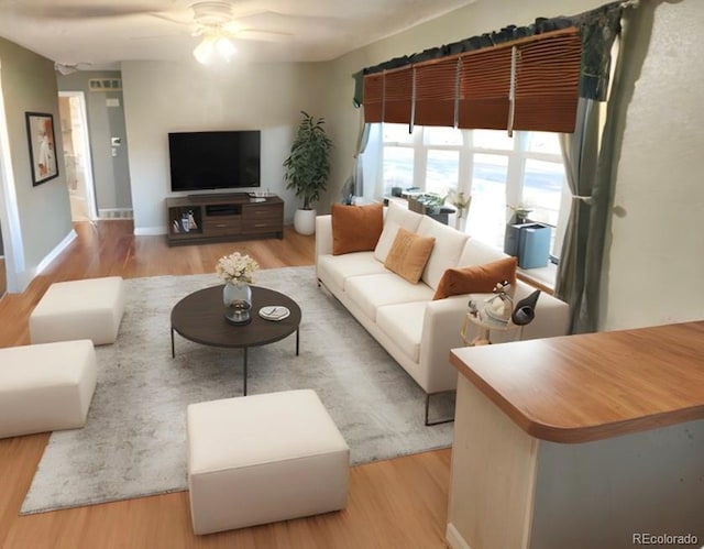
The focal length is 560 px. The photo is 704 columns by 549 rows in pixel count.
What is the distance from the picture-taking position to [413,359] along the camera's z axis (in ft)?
10.8

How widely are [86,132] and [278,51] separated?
3.93 meters

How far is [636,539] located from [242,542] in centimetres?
149

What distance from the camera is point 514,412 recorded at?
1683 mm

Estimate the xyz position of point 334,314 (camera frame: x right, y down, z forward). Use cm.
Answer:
(-15, 34, 478)

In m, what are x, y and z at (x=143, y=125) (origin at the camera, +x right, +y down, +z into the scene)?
(-2.75, -1.96, 7.36)

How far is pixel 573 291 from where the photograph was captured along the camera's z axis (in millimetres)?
3260

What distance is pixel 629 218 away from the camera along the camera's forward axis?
117 inches

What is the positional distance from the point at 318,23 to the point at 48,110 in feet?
12.7

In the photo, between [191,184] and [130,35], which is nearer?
[130,35]

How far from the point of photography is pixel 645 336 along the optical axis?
2271mm

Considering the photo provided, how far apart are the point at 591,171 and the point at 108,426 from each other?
3032 millimetres

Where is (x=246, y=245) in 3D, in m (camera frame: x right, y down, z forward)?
(-1.38, -0.38, 7.33)

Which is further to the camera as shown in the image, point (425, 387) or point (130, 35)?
point (130, 35)

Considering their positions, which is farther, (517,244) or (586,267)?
(517,244)

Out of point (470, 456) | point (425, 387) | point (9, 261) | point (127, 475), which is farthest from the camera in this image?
point (9, 261)

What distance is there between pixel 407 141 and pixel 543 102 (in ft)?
8.66

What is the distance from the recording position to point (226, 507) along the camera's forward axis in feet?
7.39

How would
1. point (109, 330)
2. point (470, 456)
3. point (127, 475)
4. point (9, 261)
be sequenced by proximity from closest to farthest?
1. point (470, 456)
2. point (127, 475)
3. point (109, 330)
4. point (9, 261)

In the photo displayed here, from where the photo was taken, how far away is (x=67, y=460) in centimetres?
275

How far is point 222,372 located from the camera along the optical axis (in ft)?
12.2

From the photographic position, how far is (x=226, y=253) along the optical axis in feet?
22.9

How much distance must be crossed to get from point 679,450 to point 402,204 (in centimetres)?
421
